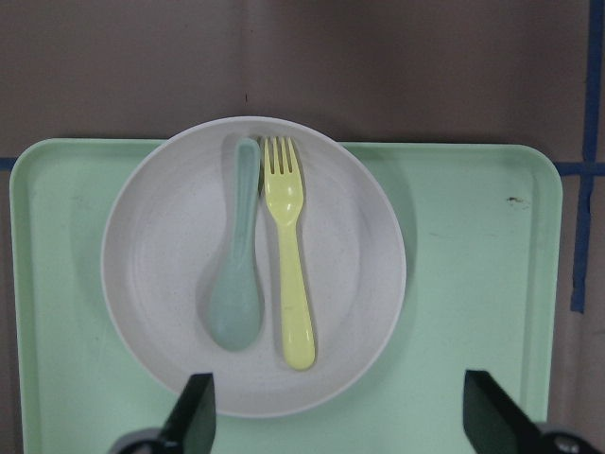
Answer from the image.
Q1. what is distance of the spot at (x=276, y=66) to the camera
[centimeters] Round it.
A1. 30 cm

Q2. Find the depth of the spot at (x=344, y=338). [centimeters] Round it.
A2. 32 cm

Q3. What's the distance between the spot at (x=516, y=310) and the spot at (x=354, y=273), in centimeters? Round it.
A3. 12 cm

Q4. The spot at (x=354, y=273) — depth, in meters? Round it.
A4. 0.31 m

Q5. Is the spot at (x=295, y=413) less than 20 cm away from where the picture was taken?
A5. No

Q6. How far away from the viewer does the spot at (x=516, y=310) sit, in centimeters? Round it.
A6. 32 cm

